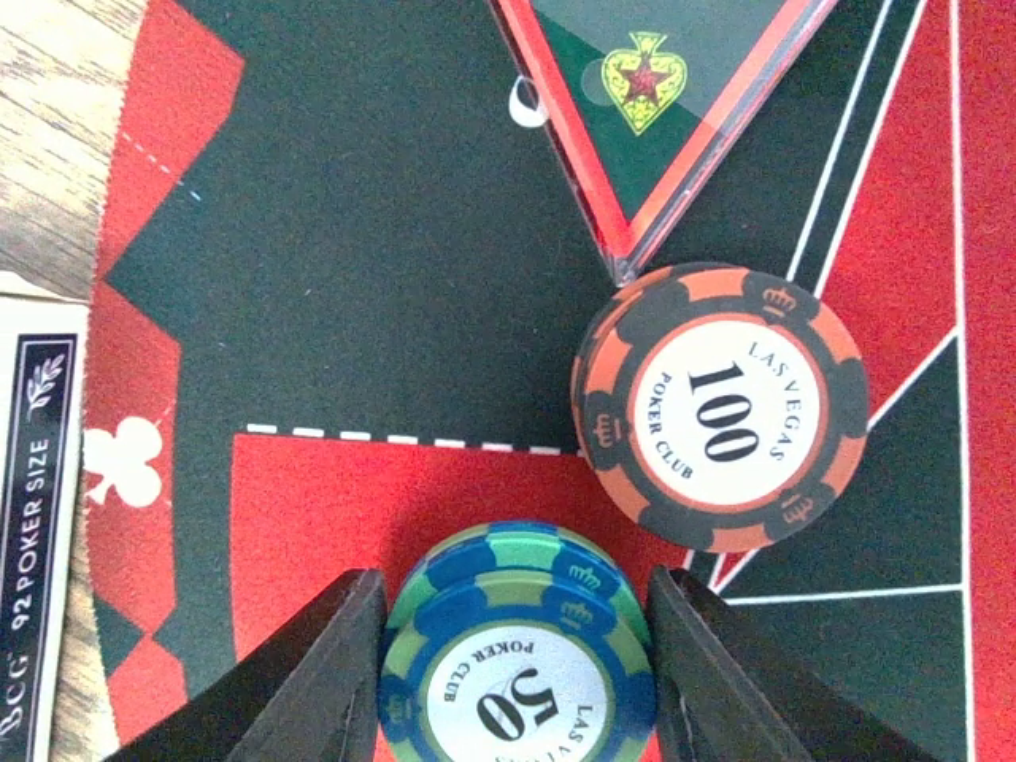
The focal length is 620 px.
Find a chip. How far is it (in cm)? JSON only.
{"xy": [513, 665], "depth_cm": 8.6}
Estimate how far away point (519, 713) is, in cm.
8.7
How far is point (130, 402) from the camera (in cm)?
10.0
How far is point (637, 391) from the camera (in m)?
0.085
